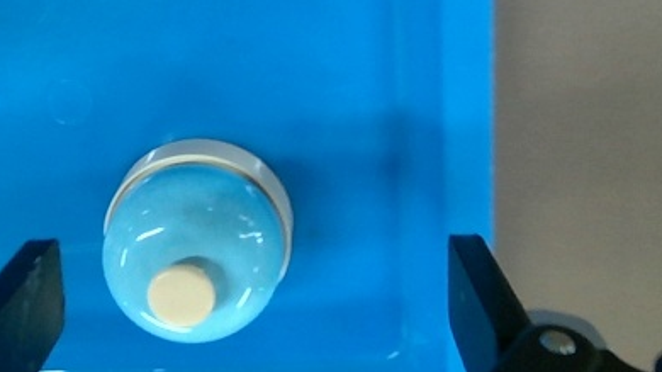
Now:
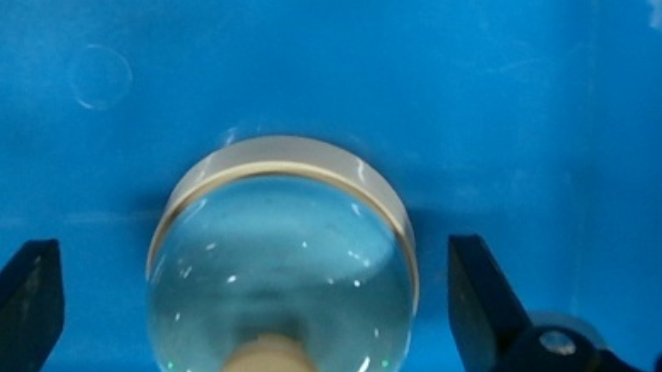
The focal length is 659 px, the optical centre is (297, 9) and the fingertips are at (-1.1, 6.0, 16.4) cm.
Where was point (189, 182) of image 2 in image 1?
[131, 173]
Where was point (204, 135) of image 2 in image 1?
[142, 139]
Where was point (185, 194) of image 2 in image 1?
[129, 180]
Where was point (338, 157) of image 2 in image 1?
[234, 152]
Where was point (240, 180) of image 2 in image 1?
[165, 168]
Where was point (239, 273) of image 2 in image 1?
[164, 228]
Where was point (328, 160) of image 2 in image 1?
[227, 154]
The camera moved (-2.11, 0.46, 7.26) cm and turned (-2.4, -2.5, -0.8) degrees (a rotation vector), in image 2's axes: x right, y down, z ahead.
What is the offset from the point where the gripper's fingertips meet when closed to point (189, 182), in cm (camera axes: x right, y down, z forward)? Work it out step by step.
Same point in image 1: (131, 173)
Lens distortion: small
With the camera's turn undone = (131, 173) rotated by (2.4, 2.5, 0.8) degrees = (161, 140)
Parallax in y = 140 - 182 = -42 px
Pixels from centre = 140 - 9 = 131 px
Depth = (focal length * move down - pixels from centre * move ahead) / parallax = (659 * 0.46 - 131 * 7.26) / (-42) = (303.14 - 951.06) / (-42) = -647.92 / (-42) = 15.4 cm
Right of the camera = (x - centre x) * depth / focal length = (189 - 297) * 15.4 / 659 = -2.5 cm
Down from the camera = (y - centre y) * depth / focal length = (182 - 9) * 15.4 / 659 = 4.0 cm
Offset = (right, down, depth) - fingertips = (-2.5, 4.0, 15.4) - (-1.1, 6.0, 16.4) = (-1.4, -2.0, -1.0) cm
Would closing now pinch that exact spot? no
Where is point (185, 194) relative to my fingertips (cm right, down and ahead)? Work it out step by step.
Same point in image 1: (129, 180)
Lens distortion: small
With the camera's turn undone = (129, 180) rotated by (2.4, 2.5, 0.8) degrees = (159, 147)
Parallax in y = 147 - 194 = -47 px
Pixels from centre = 147 - 9 = 138 px
Depth = (focal length * move down - pixels from centre * move ahead) / parallax = (659 * 0.46 - 138 * 7.26) / (-47) = (303.14 - 1001.88) / (-47) = -698.74 / (-47) = 14.9 cm
Right of the camera = (x - centre x) * depth / focal length = (185 - 297) * 14.9 / 659 = -2.5 cm
Down from the camera = (y - centre y) * depth / focal length = (194 - 9) * 14.9 / 659 = 4.2 cm
Offset = (right, down, depth) - fingertips = (-2.5, 4.2, 14.9) - (-1.1, 6.0, 16.4) = (-1.4, -1.8, -1.5) cm
Would closing now pinch that exact spot? no
